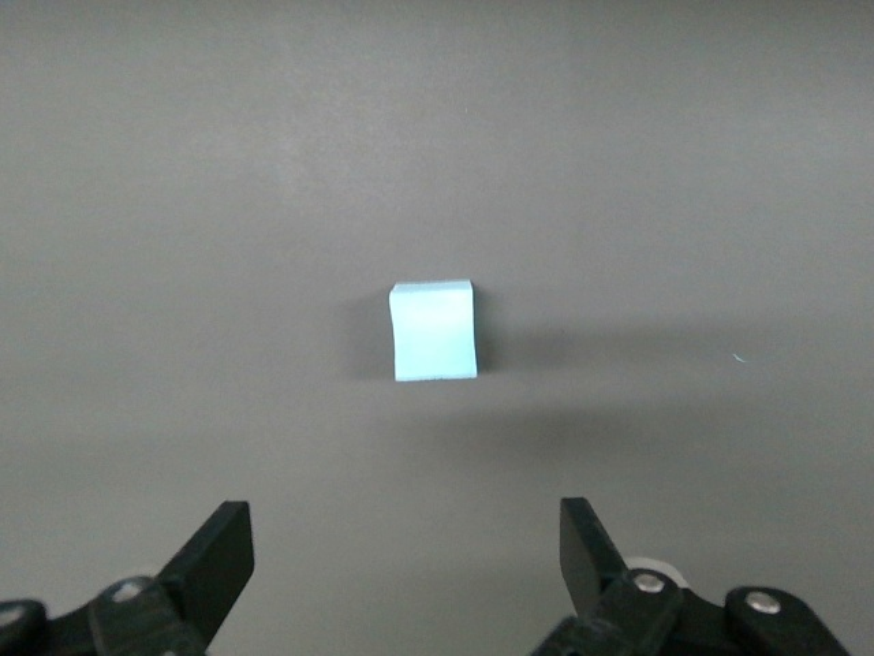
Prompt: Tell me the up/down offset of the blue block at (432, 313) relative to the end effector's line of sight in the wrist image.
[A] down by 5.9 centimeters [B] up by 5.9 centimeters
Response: B

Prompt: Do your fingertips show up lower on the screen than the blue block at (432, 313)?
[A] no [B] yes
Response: B

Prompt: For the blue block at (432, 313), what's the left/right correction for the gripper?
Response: right by 0.4 centimeters

